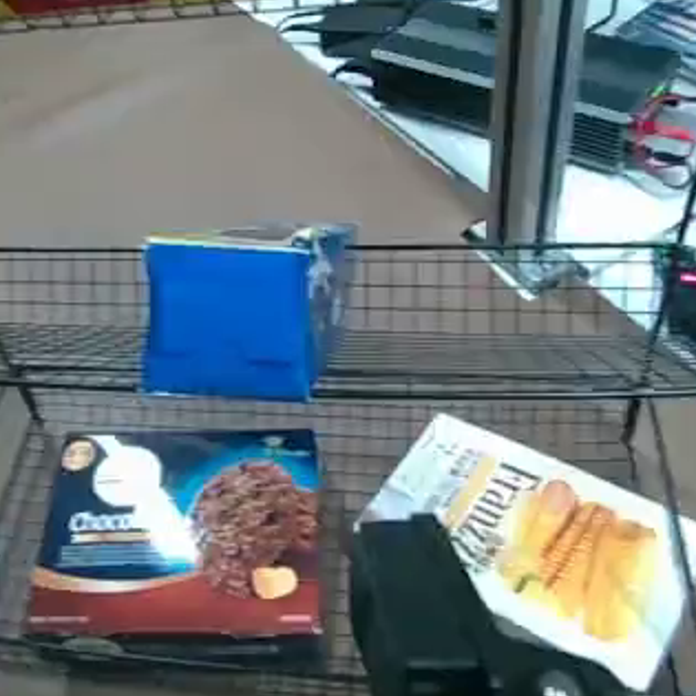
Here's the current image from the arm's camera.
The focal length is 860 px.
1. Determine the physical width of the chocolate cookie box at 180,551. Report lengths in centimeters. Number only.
15.1
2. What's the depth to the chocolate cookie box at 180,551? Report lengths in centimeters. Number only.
45.8
